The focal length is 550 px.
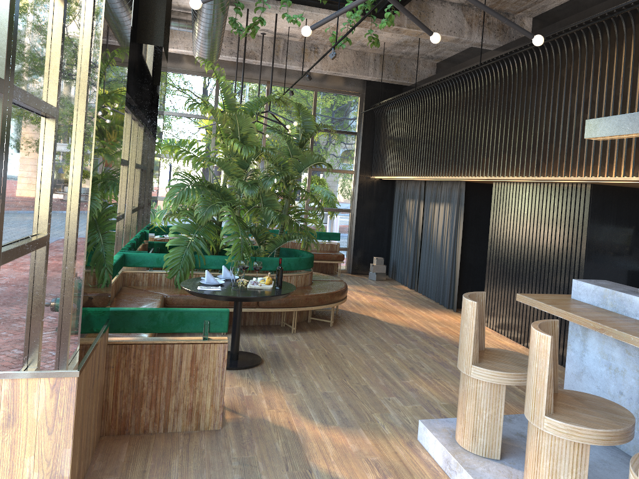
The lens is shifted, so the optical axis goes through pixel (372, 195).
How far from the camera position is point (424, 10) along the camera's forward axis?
295 inches

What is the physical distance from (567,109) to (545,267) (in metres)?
1.97

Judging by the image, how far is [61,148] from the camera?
2.68 m

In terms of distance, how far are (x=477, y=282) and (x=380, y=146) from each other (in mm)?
3620

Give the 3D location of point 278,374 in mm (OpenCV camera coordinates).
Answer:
(-875, 1669, 5154)

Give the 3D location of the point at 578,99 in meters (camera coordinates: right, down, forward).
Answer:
(2.00, -0.93, 5.40)

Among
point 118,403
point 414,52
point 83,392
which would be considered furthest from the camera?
point 414,52

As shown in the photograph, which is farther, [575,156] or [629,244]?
[629,244]

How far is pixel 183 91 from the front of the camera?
10.6 metres

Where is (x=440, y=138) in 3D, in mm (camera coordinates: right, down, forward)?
(1036, -865, 8392)

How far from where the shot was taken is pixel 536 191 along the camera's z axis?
6.80 m

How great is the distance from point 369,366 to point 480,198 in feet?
13.5

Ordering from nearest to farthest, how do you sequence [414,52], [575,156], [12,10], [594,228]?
[12,10]
[575,156]
[594,228]
[414,52]

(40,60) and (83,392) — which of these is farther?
(83,392)

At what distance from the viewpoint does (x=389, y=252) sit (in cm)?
1174

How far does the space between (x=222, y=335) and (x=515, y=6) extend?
572 centimetres

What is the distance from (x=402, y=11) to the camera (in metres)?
2.87

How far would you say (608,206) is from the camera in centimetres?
596

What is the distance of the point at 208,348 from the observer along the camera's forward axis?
12.8ft

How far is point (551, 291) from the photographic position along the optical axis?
6382 millimetres

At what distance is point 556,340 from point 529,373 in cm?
34

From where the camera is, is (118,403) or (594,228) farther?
(594,228)

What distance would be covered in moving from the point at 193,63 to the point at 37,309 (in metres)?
8.65
